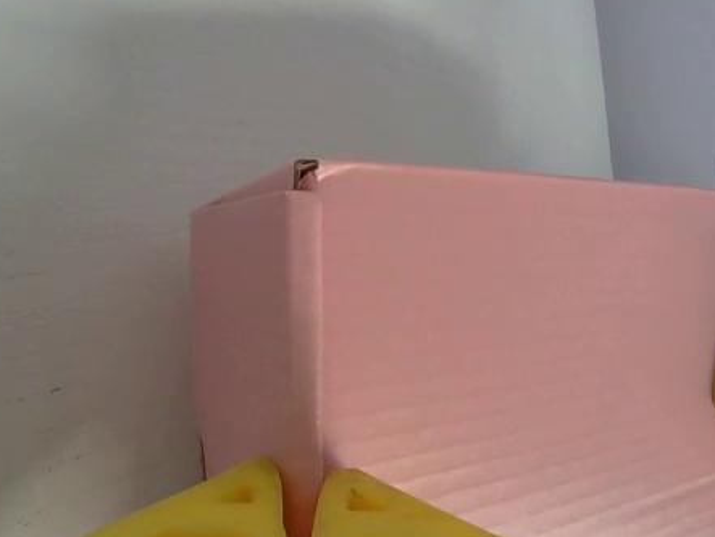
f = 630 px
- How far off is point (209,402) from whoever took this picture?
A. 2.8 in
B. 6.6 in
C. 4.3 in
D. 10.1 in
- C. 4.3 in
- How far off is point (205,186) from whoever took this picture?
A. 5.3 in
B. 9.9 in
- A. 5.3 in
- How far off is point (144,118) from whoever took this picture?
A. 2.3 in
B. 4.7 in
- B. 4.7 in
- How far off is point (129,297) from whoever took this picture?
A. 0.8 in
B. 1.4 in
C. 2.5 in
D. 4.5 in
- D. 4.5 in
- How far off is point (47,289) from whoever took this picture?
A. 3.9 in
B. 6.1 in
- A. 3.9 in
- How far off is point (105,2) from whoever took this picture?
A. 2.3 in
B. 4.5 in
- B. 4.5 in
